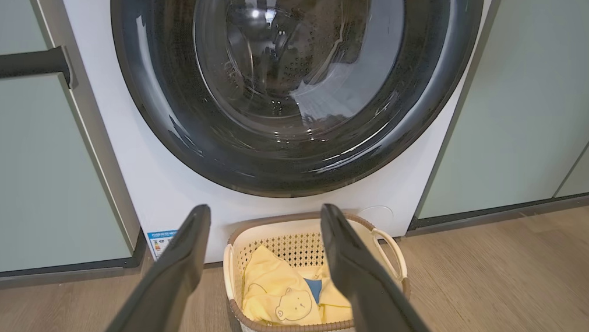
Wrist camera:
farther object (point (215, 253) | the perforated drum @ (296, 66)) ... Point (215, 253)
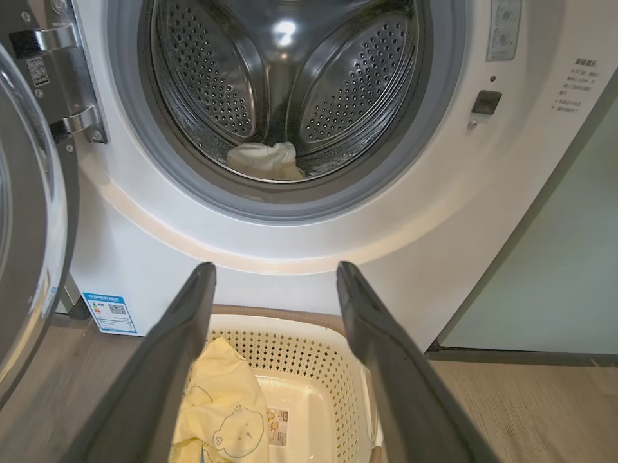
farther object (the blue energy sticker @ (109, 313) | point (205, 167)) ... The blue energy sticker @ (109, 313)
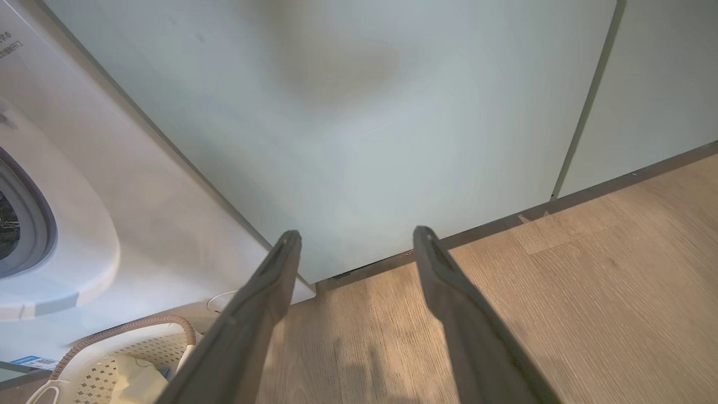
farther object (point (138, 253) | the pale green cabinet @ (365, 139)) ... Point (138, 253)
